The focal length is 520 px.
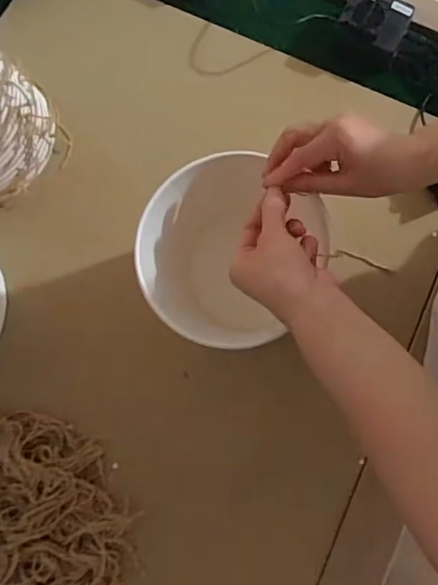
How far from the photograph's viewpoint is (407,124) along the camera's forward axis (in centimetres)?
56.3

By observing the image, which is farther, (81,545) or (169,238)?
(81,545)

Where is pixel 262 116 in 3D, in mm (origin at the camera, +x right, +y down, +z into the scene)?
(56, -221, 614)

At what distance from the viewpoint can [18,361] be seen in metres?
0.594

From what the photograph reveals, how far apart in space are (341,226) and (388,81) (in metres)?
0.188

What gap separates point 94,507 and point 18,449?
8.9cm

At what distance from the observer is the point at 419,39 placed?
1.808 ft

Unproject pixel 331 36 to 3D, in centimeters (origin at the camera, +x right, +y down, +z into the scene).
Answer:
(13.0, -30.1, 55.1)

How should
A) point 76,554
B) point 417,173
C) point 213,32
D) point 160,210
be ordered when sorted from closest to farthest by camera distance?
point 417,173 → point 160,210 → point 76,554 → point 213,32

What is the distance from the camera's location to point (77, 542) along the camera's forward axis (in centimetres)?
54.7

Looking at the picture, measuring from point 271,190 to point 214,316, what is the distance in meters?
0.114

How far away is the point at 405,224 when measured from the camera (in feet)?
1.795

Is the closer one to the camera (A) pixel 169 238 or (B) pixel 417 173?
(B) pixel 417 173

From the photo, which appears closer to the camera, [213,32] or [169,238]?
[169,238]

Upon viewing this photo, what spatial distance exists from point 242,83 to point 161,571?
0.511m

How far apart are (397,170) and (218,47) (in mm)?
325

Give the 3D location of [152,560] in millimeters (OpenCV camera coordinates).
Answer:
(-50, 238, 555)

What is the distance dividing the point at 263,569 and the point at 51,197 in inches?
17.68

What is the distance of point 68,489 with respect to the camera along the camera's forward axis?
0.553 meters

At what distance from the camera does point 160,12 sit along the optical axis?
622 mm

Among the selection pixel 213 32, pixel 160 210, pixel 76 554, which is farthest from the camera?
pixel 213 32

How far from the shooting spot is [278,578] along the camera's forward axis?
1.826 ft

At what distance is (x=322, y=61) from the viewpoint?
576 mm
